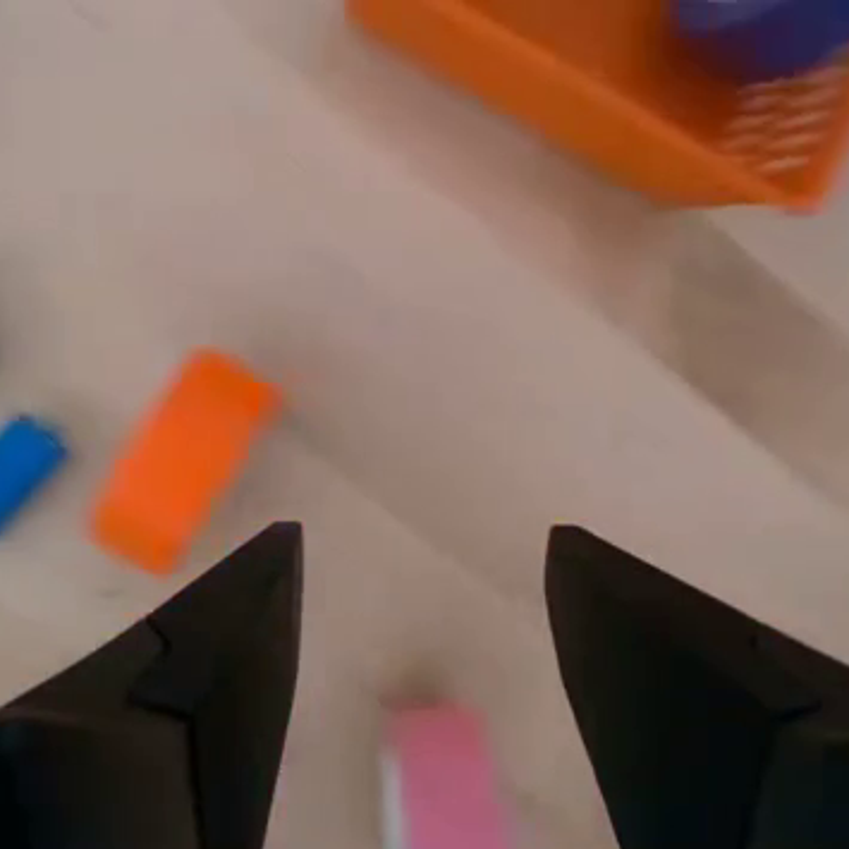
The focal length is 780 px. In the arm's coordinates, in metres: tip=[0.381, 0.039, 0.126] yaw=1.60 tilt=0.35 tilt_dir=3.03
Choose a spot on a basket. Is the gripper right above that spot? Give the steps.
Basket: pixel (620, 70)
Going straight down, the gripper lands at: (371, 481)
Error right in the image ≈ 0.082 m
Error up in the image ≈ 0.135 m
Image right, in the arm's axes = (cos(yaw), sin(yaw)) = (cos(1.60), sin(1.60)) = (-0.029, 1.000)
Image up, in the arm's axes = (-sin(yaw), cos(yaw)) = (-1.000, -0.029)
Move = error right × image right + error up × image up = 0.082 × (-0.029, 1.000) + 0.135 × (-1.000, -0.029) = (-0.137, 0.078) m
New position = tip + move = (0.381, 0.039) + (-0.137, 0.078) = (0.244, 0.117) m
Length of the move = √((-0.137)² + 0.078²) = 0.158 m
Lined up (within 0.02 m)? 0.158 ≥ 0.02, so no
